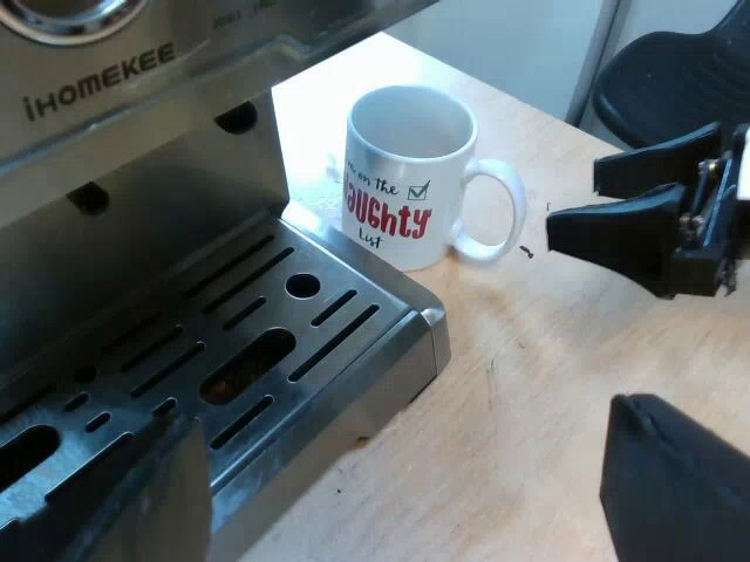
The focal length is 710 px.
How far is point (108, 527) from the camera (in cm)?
8.1
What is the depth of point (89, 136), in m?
0.165
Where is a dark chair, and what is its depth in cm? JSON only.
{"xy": [679, 70], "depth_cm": 104.6}
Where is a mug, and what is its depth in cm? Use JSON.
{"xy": [404, 176], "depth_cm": 41.2}
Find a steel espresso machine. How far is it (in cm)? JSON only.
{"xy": [117, 128], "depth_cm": 17.0}
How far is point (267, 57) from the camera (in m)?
0.197
